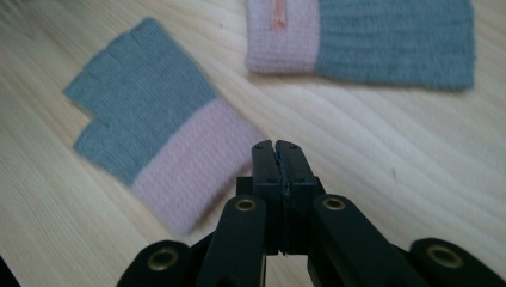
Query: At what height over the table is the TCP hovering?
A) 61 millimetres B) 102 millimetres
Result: A
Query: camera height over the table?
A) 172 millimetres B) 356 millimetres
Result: A
